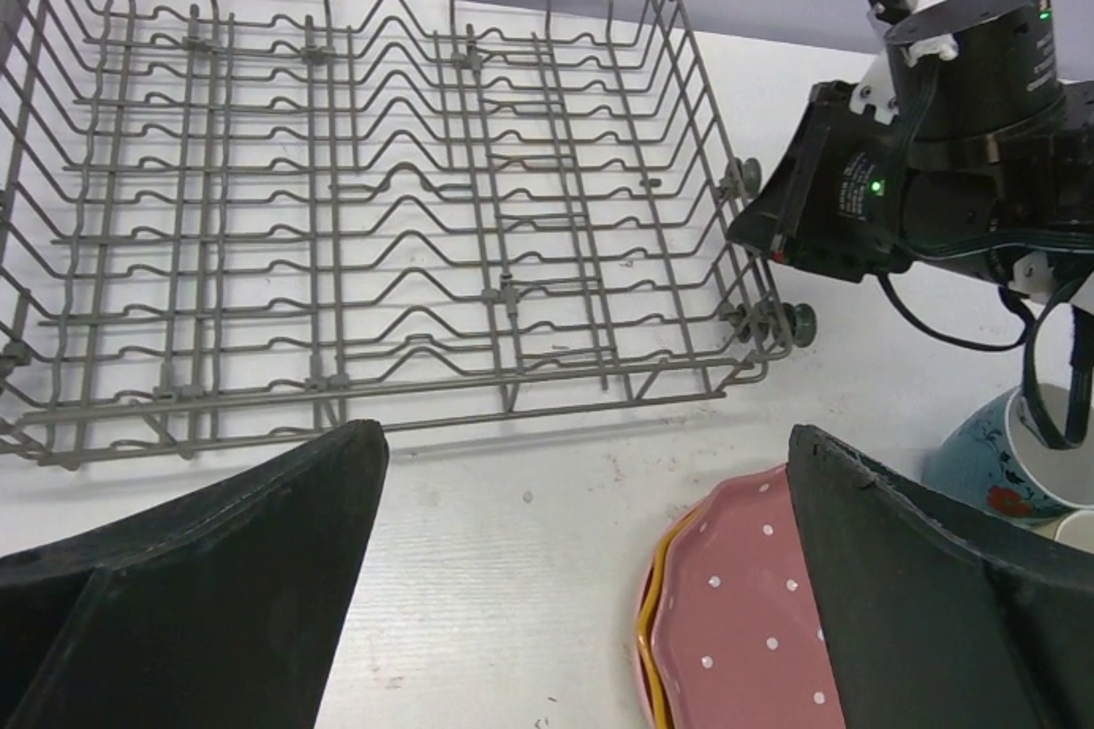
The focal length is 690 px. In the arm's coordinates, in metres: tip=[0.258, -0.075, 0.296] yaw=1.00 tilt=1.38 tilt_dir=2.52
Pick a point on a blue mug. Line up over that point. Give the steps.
Blue mug: at (1028, 483)
Spot straight below the gripper: (487, 613)
Offset right in the picture ≈ 0.299 m
Offset up in the picture ≈ 0.069 m
Picture right, in the arm's axes = (cos(yaw), sin(yaw)) = (cos(1.00), sin(1.00)) = (0.540, 0.841)
Picture up, in the arm's axes = (-sin(yaw), cos(yaw)) = (-0.841, 0.540)
Move = offset right * picture right + offset up * picture up = 0.299 * (0.540, 0.841) + 0.069 * (-0.841, 0.540) = (0.103, 0.289) m
Goal = tip + move = (0.258, -0.075) + (0.103, 0.289) = (0.361, 0.214) m
Distance to move = sqrt(0.103^2 + 0.289^2) = 0.307 m
Lined up already (within 0.02 m)? 0.307 >= 0.02, so no
